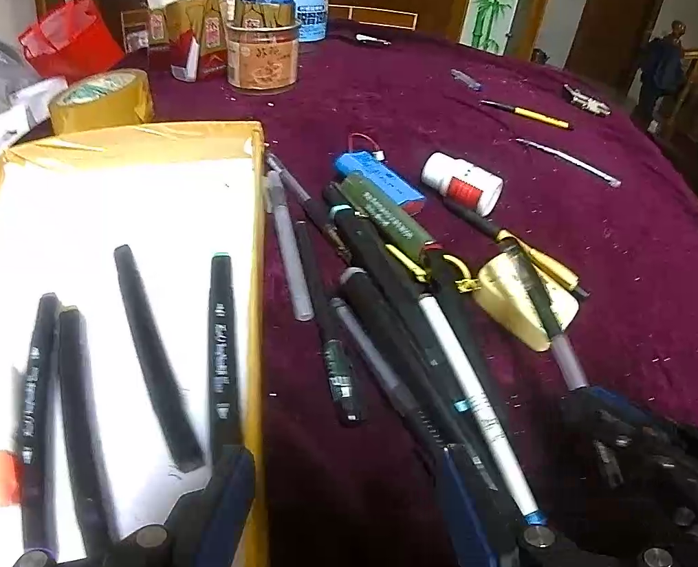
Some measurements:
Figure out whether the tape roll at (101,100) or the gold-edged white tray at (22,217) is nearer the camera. The gold-edged white tray
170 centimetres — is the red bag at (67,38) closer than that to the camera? Yes
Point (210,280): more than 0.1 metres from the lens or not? Yes
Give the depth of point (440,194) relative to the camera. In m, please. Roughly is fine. 0.33 metres
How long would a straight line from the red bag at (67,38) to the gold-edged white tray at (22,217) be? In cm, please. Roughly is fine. 94 centimetres
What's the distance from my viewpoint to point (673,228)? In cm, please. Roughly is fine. 39 centimetres
